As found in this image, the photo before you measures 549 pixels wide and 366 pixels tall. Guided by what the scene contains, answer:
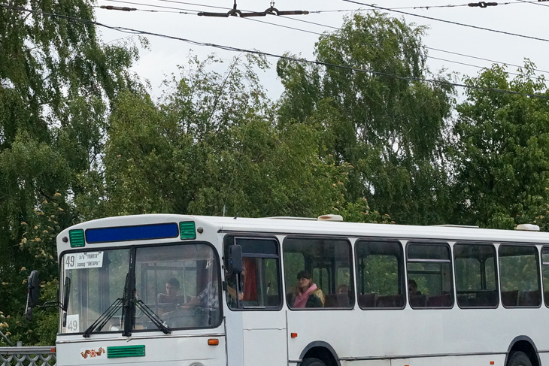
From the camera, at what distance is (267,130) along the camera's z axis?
102 ft

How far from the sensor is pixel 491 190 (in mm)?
63176

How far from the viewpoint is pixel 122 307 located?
15.3 metres

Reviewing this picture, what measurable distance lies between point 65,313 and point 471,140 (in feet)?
158

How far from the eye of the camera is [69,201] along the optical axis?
127 ft

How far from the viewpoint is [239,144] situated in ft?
102

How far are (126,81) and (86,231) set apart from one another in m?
27.6

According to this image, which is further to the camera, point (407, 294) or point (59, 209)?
point (59, 209)

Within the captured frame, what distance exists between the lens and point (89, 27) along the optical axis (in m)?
42.3

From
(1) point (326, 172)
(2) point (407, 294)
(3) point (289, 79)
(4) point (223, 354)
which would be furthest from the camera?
(3) point (289, 79)

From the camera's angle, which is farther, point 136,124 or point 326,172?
point 326,172

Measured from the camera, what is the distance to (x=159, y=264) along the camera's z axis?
15256 mm

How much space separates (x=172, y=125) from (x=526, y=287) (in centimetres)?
1331

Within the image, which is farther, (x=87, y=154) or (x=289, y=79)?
(x=289, y=79)

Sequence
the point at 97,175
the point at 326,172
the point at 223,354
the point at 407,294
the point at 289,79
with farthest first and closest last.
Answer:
the point at 289,79, the point at 326,172, the point at 97,175, the point at 407,294, the point at 223,354

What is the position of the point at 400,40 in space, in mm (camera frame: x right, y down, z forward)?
(5845, -6633, 59197)

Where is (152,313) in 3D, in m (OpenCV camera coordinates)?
(-1.44, 1.53, 15.12)

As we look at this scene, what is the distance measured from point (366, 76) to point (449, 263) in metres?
40.3

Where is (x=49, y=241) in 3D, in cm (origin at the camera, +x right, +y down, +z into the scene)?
(-664, 173, 3802)

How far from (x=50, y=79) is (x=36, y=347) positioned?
2318 cm

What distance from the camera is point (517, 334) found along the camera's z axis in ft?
62.6

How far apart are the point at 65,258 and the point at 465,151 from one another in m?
48.0

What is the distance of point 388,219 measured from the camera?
48.8m
